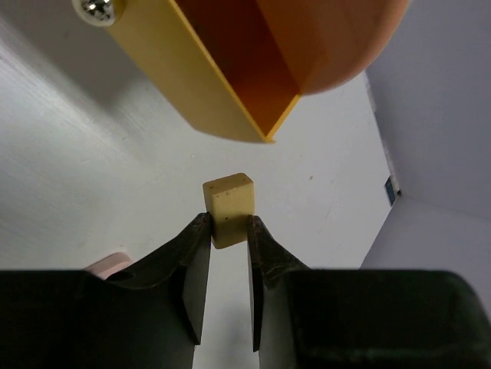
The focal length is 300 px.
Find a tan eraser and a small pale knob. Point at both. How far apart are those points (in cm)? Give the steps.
Tan eraser: pixel (229, 195), depth ≈ 13.5 cm
Small pale knob: pixel (100, 13), depth ≈ 13.9 cm
Difference across the image ≈ 10.4 cm
Depth difference = 13.9 − 13.5 = 0.4 cm
Total distance = √(difference across the image² + depth difference²) = √(10.4² + 0.4²) = 10.4 cm
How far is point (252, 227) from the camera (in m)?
0.12
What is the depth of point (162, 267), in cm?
8.2
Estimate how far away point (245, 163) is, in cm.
41.9
